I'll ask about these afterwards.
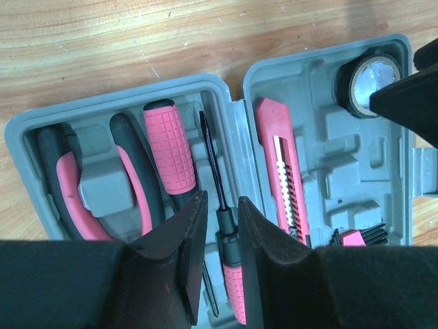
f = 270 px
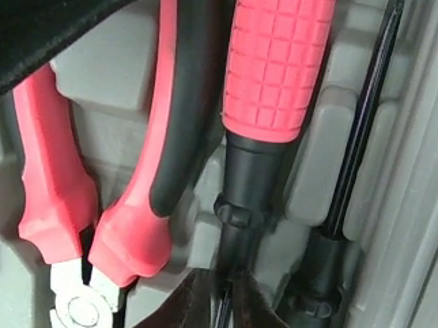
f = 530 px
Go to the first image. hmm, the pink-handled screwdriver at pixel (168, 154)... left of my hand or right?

left

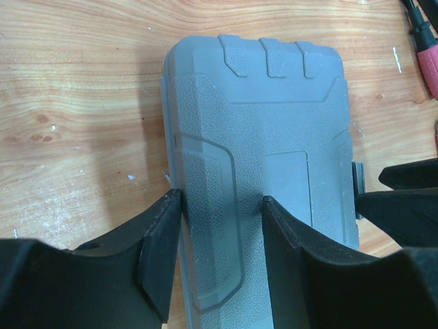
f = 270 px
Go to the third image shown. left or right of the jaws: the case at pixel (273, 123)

right

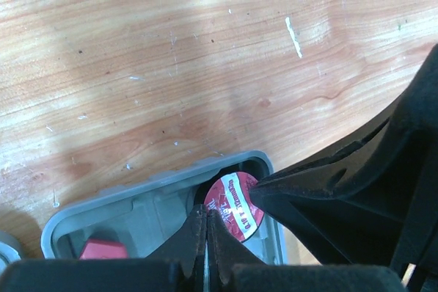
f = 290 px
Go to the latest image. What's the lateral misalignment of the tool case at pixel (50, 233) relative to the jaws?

left by 6.4 cm

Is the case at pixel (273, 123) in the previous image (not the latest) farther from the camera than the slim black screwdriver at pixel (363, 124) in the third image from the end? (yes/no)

yes

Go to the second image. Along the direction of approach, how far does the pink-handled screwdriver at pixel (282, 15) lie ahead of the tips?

about 2.6 cm

